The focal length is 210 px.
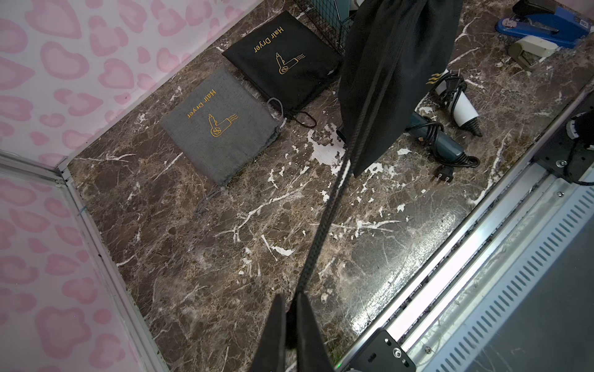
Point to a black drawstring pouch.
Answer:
[385, 81]

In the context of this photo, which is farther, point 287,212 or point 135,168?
point 135,168

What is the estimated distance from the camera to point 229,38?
1.856 feet

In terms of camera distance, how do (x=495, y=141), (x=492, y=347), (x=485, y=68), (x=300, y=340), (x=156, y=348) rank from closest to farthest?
(x=300, y=340) < (x=492, y=347) < (x=156, y=348) < (x=495, y=141) < (x=485, y=68)

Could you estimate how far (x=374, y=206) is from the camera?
40.6 centimetres

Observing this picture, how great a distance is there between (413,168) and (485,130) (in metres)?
0.165

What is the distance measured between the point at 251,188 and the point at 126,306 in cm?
33.6

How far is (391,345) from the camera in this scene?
336 millimetres

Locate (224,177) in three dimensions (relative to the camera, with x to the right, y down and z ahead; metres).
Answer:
(-0.135, -0.016, 0.430)

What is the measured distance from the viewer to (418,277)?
36.6 cm

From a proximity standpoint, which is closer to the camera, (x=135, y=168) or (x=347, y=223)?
(x=347, y=223)

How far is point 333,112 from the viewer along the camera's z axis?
1.539 feet

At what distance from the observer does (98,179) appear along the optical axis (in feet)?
1.630

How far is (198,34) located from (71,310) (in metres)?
0.654

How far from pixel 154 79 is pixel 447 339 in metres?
0.837

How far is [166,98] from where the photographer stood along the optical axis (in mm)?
536

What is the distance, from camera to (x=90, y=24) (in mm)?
420

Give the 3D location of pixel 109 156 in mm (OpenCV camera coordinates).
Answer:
(-444, -66, 511)
